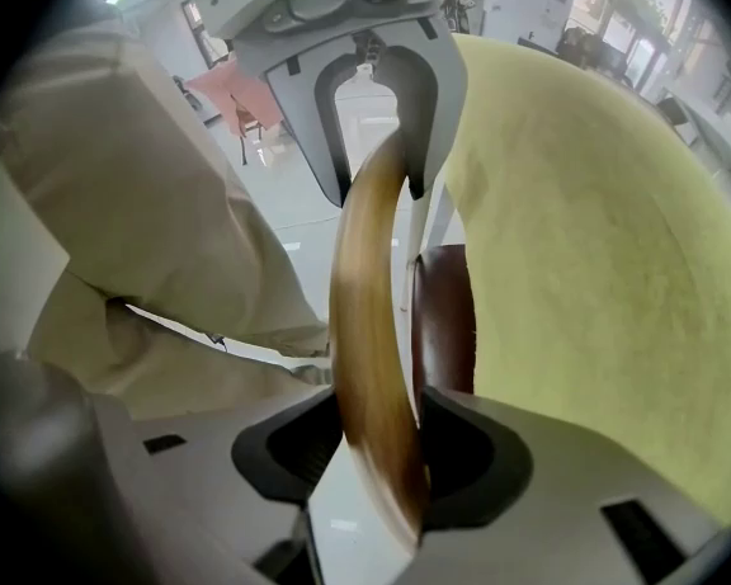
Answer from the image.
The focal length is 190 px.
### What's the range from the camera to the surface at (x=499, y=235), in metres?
0.15 m

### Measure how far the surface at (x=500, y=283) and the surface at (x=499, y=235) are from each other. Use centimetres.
4 cm

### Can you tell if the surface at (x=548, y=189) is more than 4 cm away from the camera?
yes

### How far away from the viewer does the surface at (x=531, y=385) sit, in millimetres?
106 mm

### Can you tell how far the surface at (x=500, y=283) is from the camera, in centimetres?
15 cm

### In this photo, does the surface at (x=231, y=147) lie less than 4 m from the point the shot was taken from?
yes

